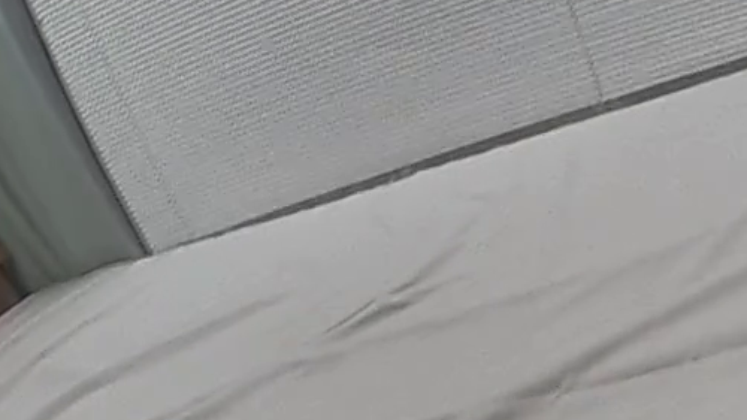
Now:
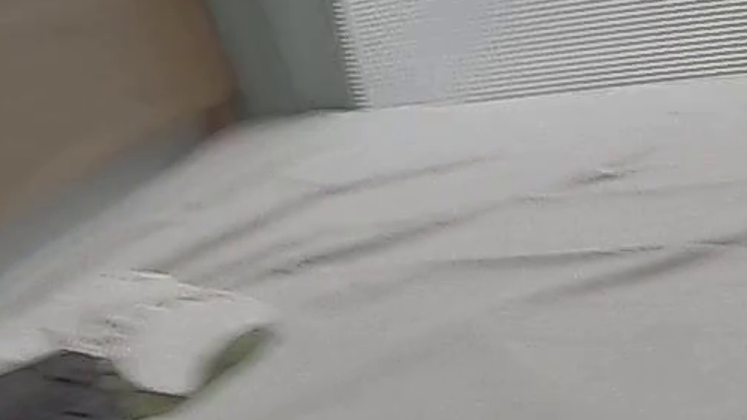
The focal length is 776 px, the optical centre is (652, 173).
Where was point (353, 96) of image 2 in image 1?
[133, 241]
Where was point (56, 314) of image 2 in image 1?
out of view
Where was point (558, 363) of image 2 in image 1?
out of view
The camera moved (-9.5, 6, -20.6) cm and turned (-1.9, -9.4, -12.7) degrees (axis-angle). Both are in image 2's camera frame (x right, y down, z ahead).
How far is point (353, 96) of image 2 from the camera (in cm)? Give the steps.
Same point in image 1: (133, 241)
Lens distortion: too large to triangulate
Estimated depth ≈ 160.9 cm
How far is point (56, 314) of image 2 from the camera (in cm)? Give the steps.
Same point in image 1: out of view, so can't triangulate
Estimated depth ≈ 71.2 cm
